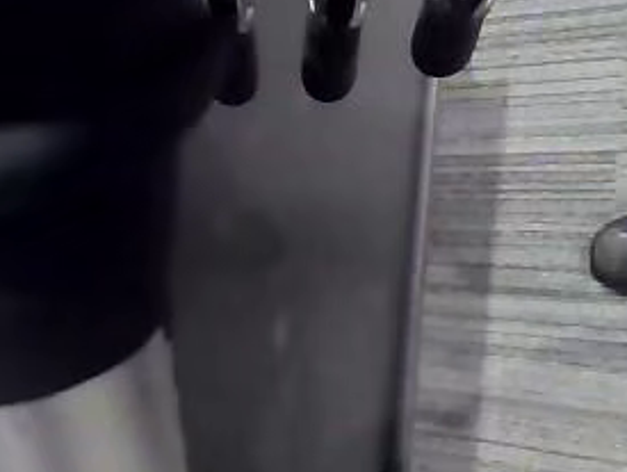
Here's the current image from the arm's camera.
[request] The surface at (42, 445) or the surface at (539, 151): which one is farther away from the camera?
[reply] the surface at (539, 151)
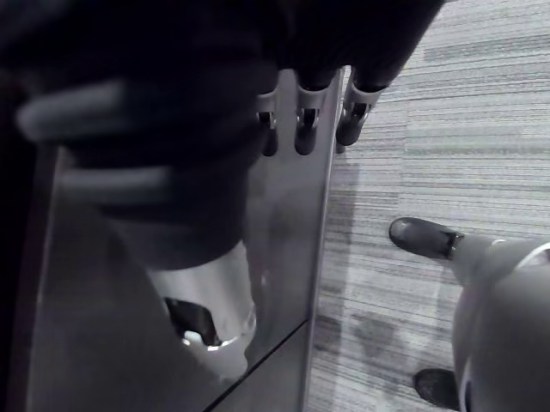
[request] The surface at (416, 233) or the surface at (117, 293): which one is farther away from the camera?
[reply] the surface at (416, 233)
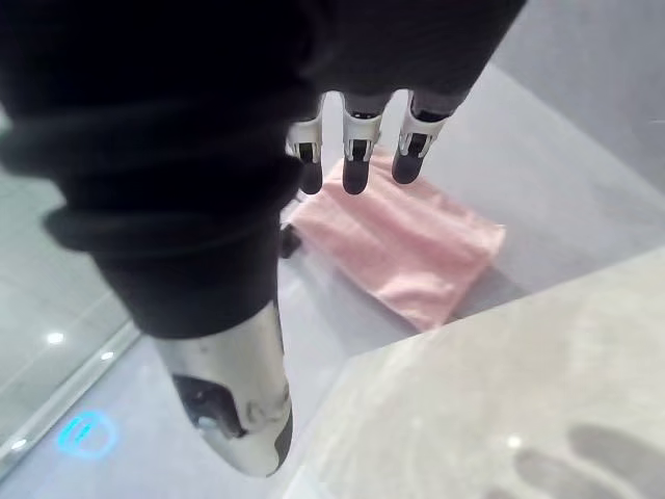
[request] The surface at (57, 457) or the surface at (631, 270): which one is farther away from the camera?
[reply] the surface at (57, 457)
